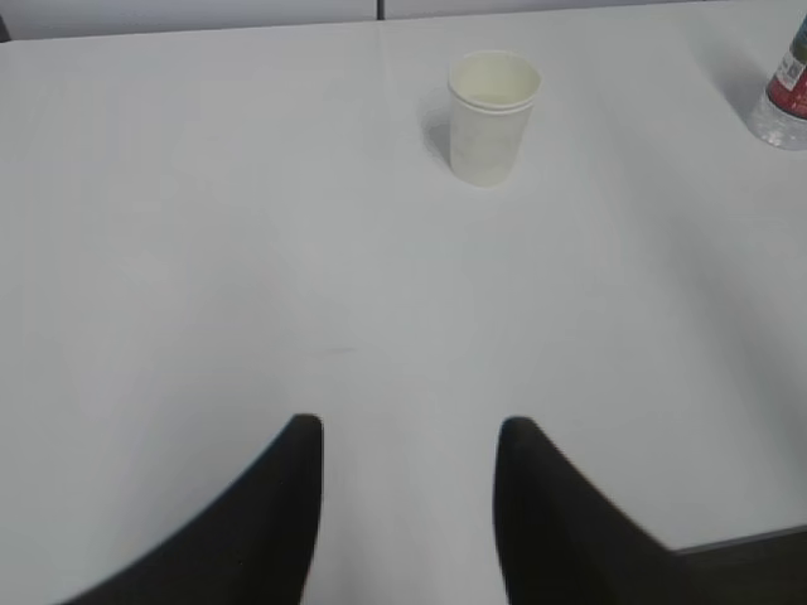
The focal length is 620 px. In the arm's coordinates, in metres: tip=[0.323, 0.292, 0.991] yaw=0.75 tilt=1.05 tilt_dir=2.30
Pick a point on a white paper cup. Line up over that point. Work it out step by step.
White paper cup: pixel (492, 116)
Spot straight below the gripper: below the image
Gap right in the image ≈ 0.065 m
Gap up in the image ≈ 0.326 m
Image right, in the arm's axes = (cos(yaw), sin(yaw)) = (cos(0.75), sin(0.75)) = (0.732, 0.682)
Image up, in the arm's axes = (-sin(yaw), cos(yaw)) = (-0.682, 0.732)
Move = gap right * image right + gap up * image up = 0.065 * (0.732, 0.682) + 0.326 * (-0.682, 0.732) = (-0.175, 0.283) m
Target = tip + move = (0.323, 0.292) + (-0.175, 0.283) = (0.148, 0.575) m
Distance to move = sqrt((-0.175)^2 + 0.283^2) = 0.333 m
Lined up before the move (within 0.02 m)? 0.333 >= 0.02, so no
